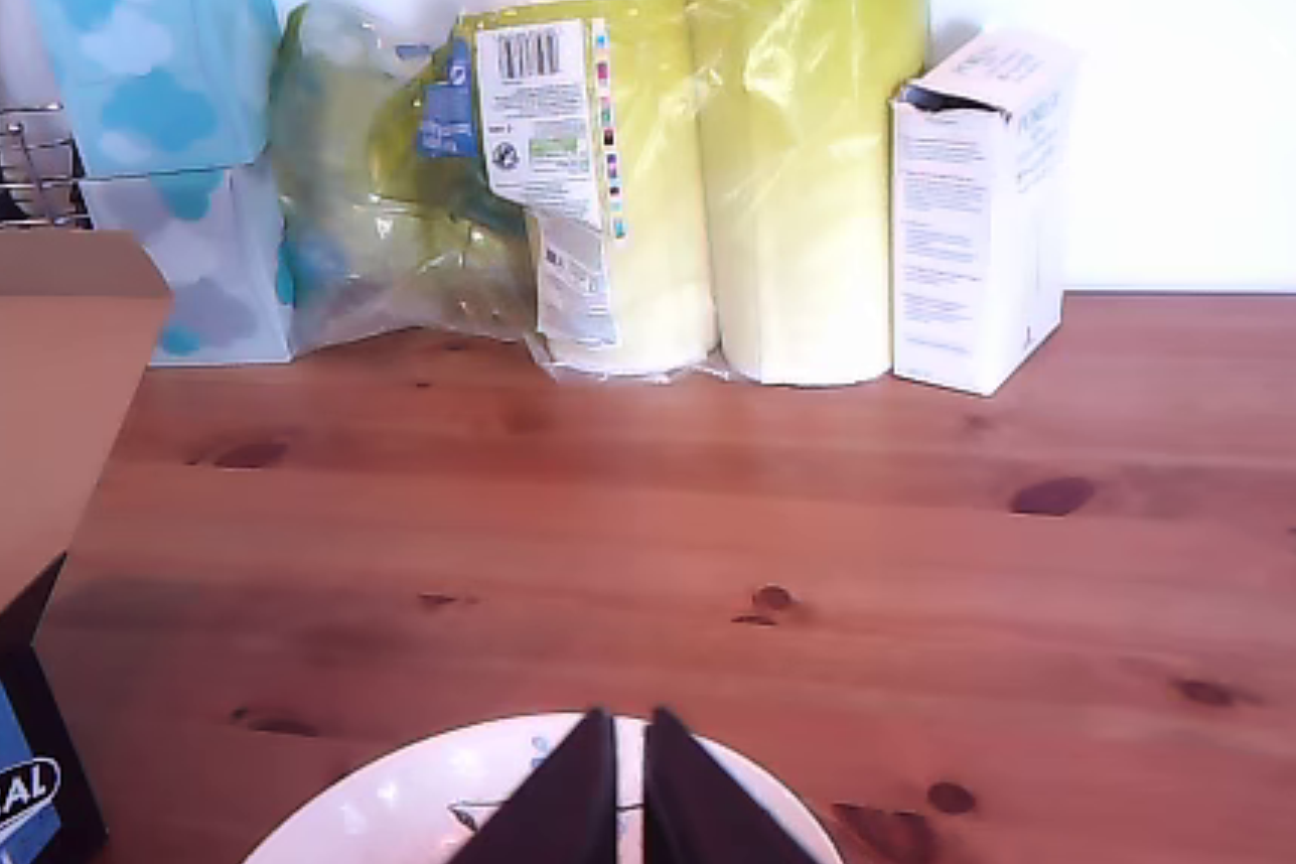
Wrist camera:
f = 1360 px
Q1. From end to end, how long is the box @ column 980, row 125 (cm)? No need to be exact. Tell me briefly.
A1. It's 18cm long.

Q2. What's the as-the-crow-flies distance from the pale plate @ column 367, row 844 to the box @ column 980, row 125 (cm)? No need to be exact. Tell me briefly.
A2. Somewhere around 41cm.

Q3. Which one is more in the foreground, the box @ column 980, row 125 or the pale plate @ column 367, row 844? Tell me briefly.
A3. The closer one is the pale plate.

